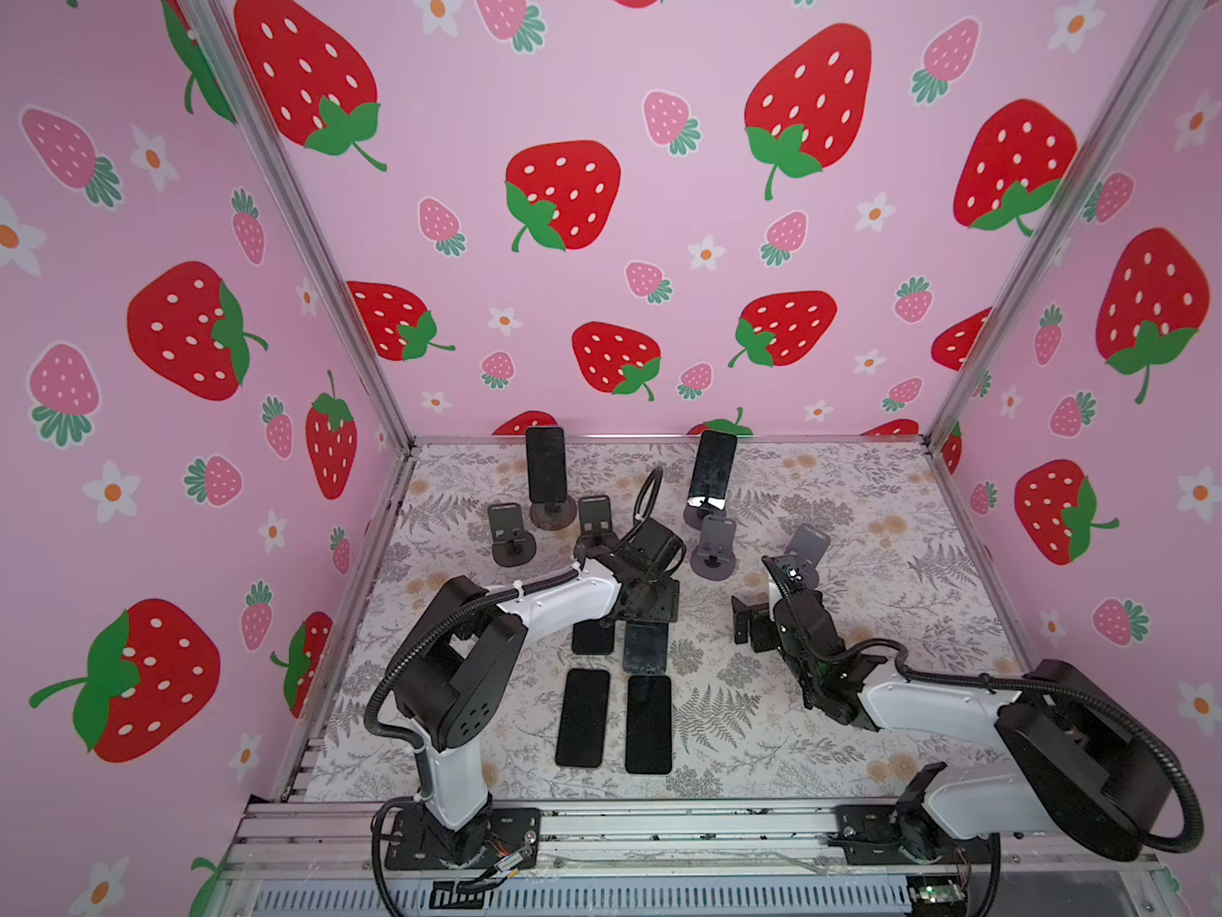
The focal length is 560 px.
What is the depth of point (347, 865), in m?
0.734
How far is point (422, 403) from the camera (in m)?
1.191
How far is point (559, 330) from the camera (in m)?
1.072
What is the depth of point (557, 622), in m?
0.580
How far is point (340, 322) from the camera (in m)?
0.999
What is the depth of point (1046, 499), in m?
0.931
